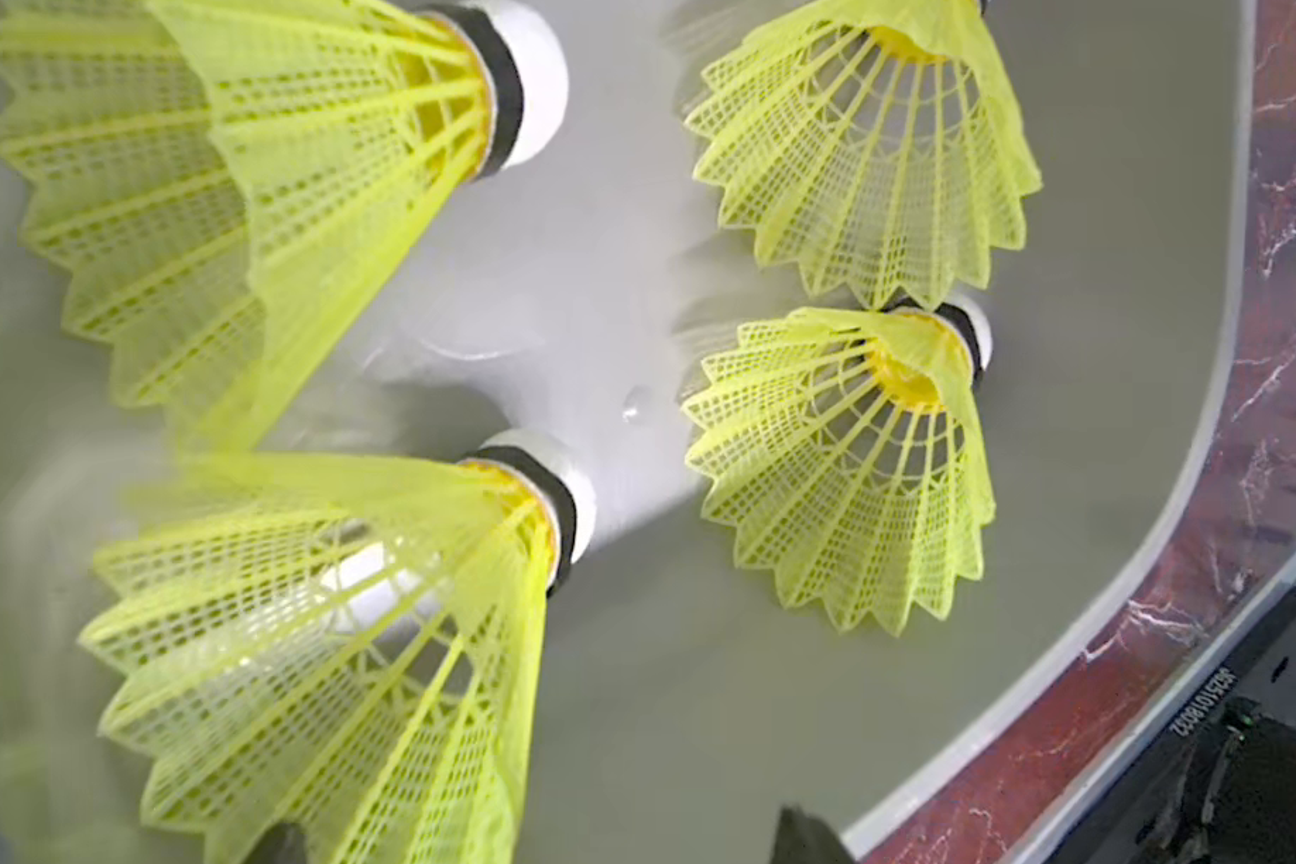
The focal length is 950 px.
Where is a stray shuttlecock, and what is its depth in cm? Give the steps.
Location: (870, 153)
Endpoints: (699, 163), (1014, 94)
Size in the image = sqrt((1014 - 699)**2 + (163 - 94)**2) = 322 px
True size ~ 6.2 cm
Depth = focal length * true size / size in the image = 950 * 6.2 / 322 = 18.3 cm
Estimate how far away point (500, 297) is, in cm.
17.8
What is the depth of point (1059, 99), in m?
0.230
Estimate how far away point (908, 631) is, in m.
0.194
